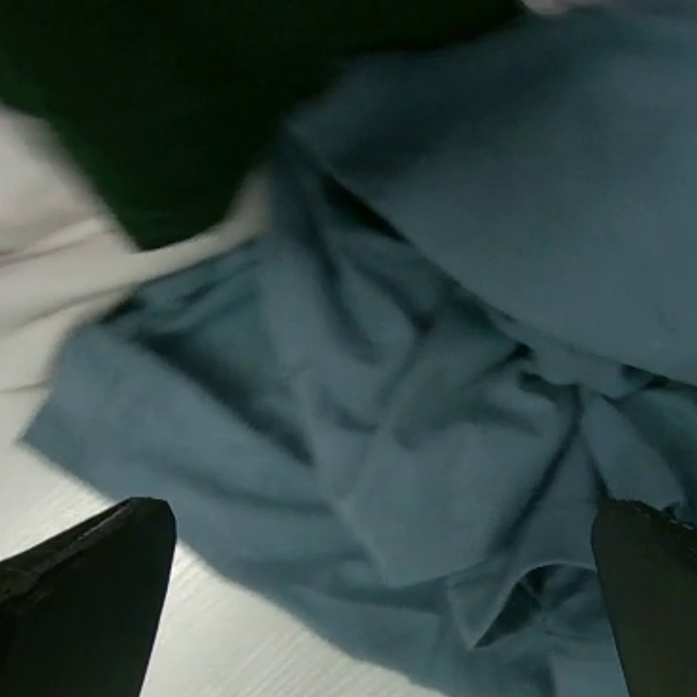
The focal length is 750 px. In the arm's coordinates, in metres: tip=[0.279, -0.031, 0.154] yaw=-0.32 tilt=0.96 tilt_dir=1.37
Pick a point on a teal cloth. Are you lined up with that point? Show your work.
Teal cloth: at (652, 251)
Going straight down, the gripper lands at: (434, 504)
Error right in the picture ~ 0.066 m
Error up in the picture ~ 0.071 m
Picture right, in the arm's axes = (cos(yaw), sin(yaw)) = (cos(-0.32), sin(-0.32)) = (0.949, -0.315)
Picture up, in the arm's axes = (-sin(yaw), cos(yaw)) = (0.315, 0.949)
Move = error right * picture right + error up * picture up = 0.066 * (0.949, -0.315) + 0.071 * (0.315, 0.949) = (0.085, 0.047) m
New position = tip + move = (0.279, -0.031) + (0.085, 0.047) = (0.364, 0.016) m
Distance to move = sqrt(0.085**2 + 0.047**2) = 0.097 m
Lined up (within 0.02 m)? 0.097 >= 0.02, so no
